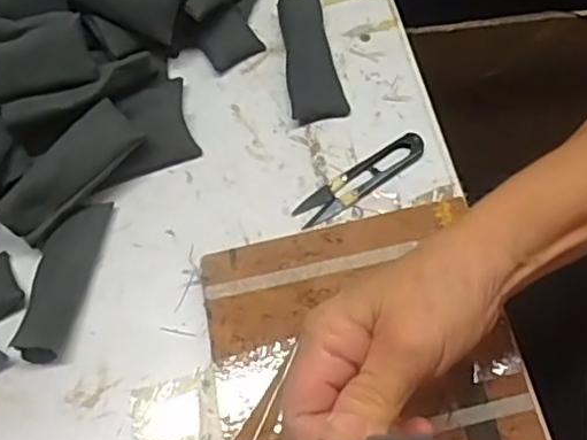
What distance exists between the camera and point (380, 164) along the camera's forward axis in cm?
46.5

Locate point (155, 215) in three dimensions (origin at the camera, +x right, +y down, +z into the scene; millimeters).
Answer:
(-94, -4, 475)

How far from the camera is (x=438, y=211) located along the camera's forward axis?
437 millimetres

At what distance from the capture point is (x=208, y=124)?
49.9cm

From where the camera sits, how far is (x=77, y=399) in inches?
16.98

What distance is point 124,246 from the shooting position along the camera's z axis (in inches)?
18.42

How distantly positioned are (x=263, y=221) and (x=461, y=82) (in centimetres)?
56.4

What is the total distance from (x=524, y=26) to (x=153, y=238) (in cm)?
58.6

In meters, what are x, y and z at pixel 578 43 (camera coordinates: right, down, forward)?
(0.374, -0.232, 0.841)

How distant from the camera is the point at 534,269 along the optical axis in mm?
287

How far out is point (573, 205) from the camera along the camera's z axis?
0.936 feet

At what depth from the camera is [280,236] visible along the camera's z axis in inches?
17.81

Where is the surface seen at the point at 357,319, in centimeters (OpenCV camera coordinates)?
(2.5, 3.8, 26.2)

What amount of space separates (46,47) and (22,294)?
0.536ft

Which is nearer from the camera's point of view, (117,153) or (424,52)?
(117,153)

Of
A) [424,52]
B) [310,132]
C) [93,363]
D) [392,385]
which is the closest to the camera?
[392,385]

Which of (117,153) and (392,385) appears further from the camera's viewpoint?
(117,153)

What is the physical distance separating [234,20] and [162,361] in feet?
0.843

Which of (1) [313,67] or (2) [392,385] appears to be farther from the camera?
(1) [313,67]

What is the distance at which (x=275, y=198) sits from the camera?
1.529ft

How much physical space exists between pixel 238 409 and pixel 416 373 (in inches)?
7.11

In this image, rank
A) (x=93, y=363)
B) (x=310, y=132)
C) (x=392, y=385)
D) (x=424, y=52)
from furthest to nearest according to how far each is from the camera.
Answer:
1. (x=424, y=52)
2. (x=310, y=132)
3. (x=93, y=363)
4. (x=392, y=385)
